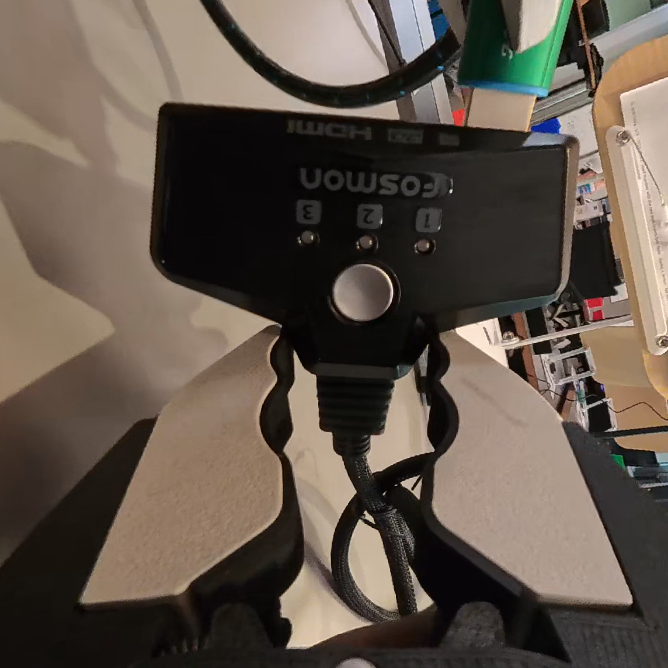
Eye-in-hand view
sensor-to-black switch box at (x=356, y=203) distance: 0.108m
lens-to-surface at (x=508, y=107) distance: 0.101m
3D dist the surface at (x=651, y=125) to the black switch box at (x=356, y=203): 0.449m
sensor-to-surface at (x=160, y=240) distance: 0.114m
